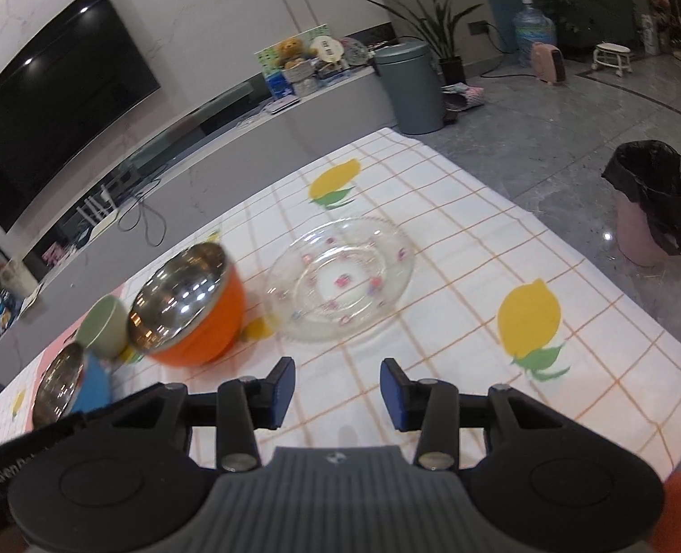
[request] What's the difference between how far the grey-blue bin seen at 409,86 is and how far the point at 362,425 is from the camera, in cm? A rough figure will do.
[reply] Approximately 98 cm.
[request] How far is the point at 341,207 away from the grey-blue bin seen at 409,86, in cm? A rough figure will do.
[reply] It's about 109 cm.
[request] which one closer to camera, the point at 540,262 or the point at 284,33?
[reply] The closer one is the point at 540,262.
[request] The point at 149,179 is how far from the camera, in cm? A rough figure will do.
[reply] Maybe 144 cm.
[request] Depth reading at the point at 341,207, in cm? A rough figure will do.
[reply] The camera is 39 cm from the point at 341,207.
[request] Tell me the distance between the camera and the point at 301,276. Measure in cm. A rough figure will do.
[reply] 33 cm.
[request] distance the point at 540,262 and the point at 301,276
Measure in cm. A rough figure will do.
[reply] The distance is about 22 cm.
[request] What is the depth value of the point at 95,87, in cm? A rough figure will do.
[reply] The depth is 101 cm.
